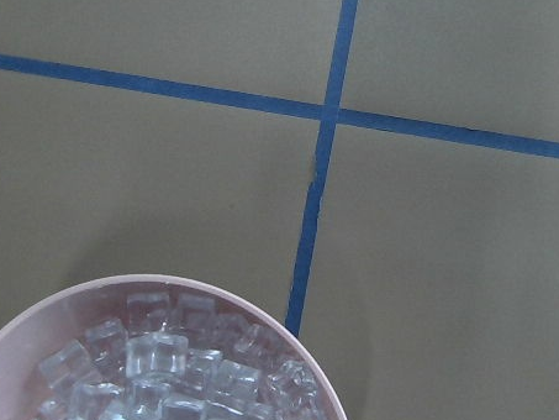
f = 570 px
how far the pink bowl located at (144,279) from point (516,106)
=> 24.8 cm
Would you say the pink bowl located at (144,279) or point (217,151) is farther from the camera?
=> point (217,151)
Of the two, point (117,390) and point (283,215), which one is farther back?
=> point (283,215)
